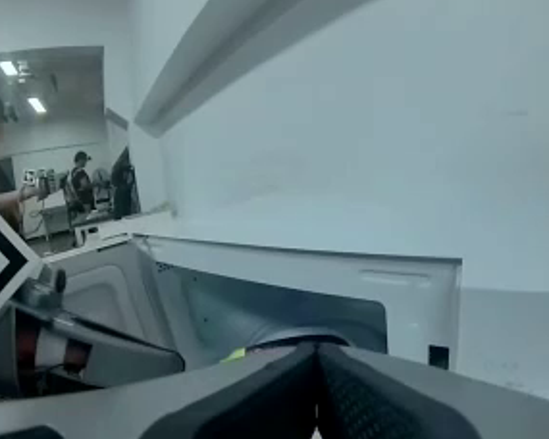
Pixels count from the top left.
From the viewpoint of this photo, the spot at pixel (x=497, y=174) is 34 cm away.
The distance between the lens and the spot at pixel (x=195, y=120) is 133 cm.
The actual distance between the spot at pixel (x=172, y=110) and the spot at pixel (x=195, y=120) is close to 44 cm.
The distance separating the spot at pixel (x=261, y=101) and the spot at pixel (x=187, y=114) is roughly 74 cm.
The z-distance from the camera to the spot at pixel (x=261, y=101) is 82 cm.
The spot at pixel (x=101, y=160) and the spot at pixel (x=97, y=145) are 28 cm apart.
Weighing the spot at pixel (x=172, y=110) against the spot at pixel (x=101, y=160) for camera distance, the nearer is the spot at pixel (x=172, y=110).
